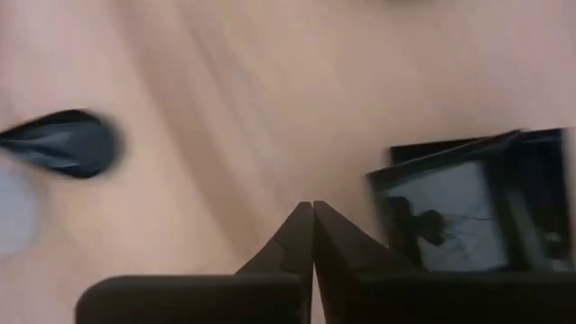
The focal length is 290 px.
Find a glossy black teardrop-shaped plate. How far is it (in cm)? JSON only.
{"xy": [65, 142], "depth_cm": 21.0}
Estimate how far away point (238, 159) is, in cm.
19.8
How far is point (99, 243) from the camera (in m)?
0.222
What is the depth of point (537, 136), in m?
0.110
